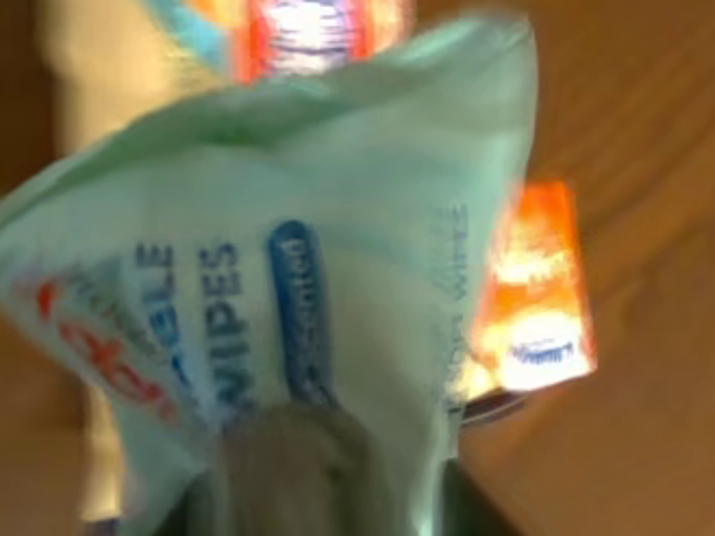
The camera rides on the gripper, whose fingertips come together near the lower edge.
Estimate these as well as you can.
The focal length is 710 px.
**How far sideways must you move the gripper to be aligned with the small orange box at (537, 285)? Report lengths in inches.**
About 3.2 in to the right.

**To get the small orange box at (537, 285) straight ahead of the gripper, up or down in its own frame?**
It's down.

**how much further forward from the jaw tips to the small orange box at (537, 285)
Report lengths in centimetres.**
Estimated 16.1 cm.

